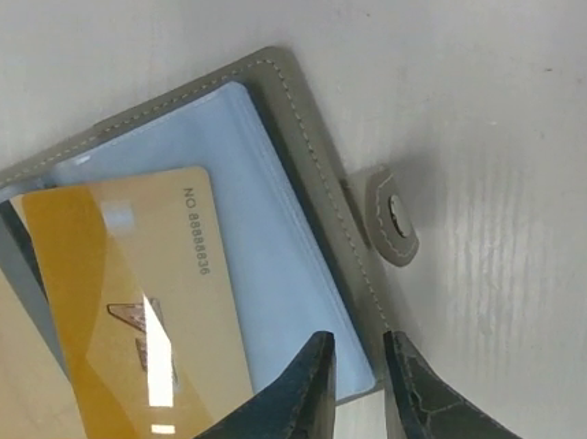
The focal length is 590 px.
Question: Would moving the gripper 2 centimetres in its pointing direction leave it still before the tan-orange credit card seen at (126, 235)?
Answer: Yes

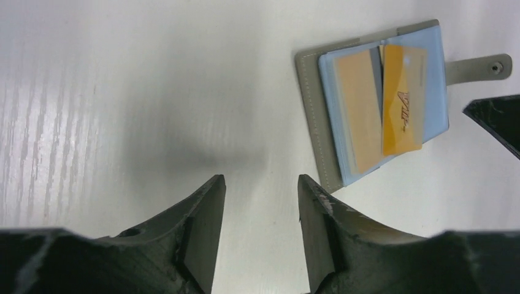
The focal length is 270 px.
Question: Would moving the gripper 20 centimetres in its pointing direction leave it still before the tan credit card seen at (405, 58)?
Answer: No

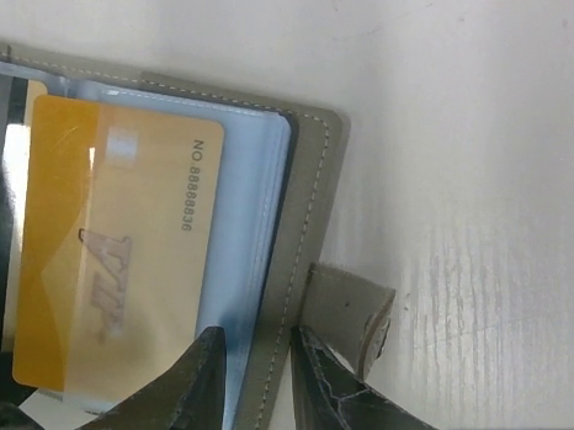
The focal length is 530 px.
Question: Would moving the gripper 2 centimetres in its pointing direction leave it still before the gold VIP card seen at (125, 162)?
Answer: Yes

